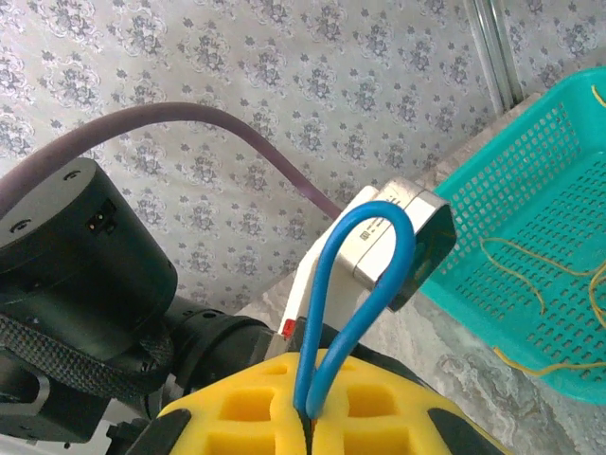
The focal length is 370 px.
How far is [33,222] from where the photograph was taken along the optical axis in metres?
0.112

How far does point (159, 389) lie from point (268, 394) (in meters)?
0.104

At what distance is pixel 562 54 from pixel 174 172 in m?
0.621

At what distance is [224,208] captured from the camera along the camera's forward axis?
0.639 metres

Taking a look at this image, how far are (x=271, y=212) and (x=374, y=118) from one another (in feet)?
0.809

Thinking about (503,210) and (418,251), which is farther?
(503,210)

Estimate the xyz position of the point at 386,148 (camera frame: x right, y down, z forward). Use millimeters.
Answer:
(152, -147, 681)

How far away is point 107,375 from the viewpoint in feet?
0.479

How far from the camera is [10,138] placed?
19.74 inches

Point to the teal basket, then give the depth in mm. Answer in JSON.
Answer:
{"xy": [559, 123], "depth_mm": 461}

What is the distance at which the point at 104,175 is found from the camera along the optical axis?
0.432 ft

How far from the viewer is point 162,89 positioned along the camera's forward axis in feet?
1.744

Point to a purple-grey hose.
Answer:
[218, 118]

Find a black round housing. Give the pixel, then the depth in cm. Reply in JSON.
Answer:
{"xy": [76, 246], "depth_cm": 11.6}

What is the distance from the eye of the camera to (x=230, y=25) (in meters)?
0.521

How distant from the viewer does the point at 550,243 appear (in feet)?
1.407

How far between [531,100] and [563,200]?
0.874ft

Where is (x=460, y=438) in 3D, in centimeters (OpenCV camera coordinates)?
(2.4, 3.2, 5.5)

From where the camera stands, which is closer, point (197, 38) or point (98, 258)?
point (98, 258)

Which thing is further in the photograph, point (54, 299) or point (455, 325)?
point (455, 325)
